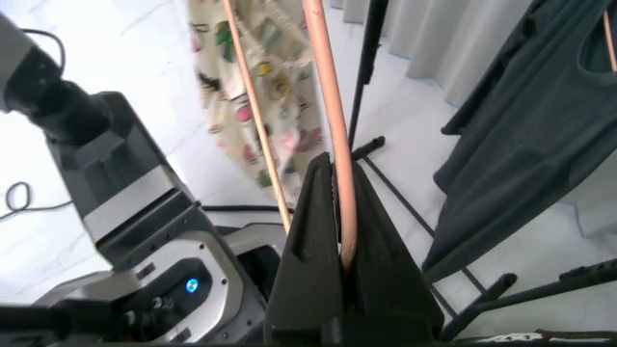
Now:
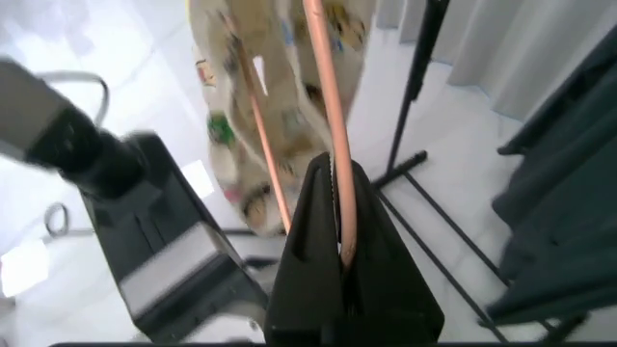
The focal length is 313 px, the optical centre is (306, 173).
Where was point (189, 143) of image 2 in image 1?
[158, 124]
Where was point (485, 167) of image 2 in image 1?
[434, 149]
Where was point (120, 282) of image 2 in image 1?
[83, 217]
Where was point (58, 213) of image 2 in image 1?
[19, 191]
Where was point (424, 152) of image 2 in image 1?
[382, 138]
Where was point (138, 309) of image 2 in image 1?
[100, 235]
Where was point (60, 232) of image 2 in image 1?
[21, 209]
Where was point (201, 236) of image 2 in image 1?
[159, 177]
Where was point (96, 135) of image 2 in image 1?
[64, 84]
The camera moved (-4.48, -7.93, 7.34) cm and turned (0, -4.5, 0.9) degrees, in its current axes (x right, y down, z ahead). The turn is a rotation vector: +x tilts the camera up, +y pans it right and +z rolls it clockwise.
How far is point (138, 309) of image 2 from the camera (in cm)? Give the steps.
Match in image 1: (100, 235)
Lens distortion: small
Corrected for the turn = (100, 235) rotated by (0, 4.5, -0.9) degrees = (134, 235)
Disparity in y = 235 − 309 = -74 px
Pixels from centre = 235 − 173 = 62 px
Depth = (focal length × move down − pixels from centre × move ahead) / disparity = (313 × (-7.93) − 62 × 7.34) / (-74) = (-2482.09 − 455.08) / (-74) = -2937.17 / (-74) = 39.7 cm
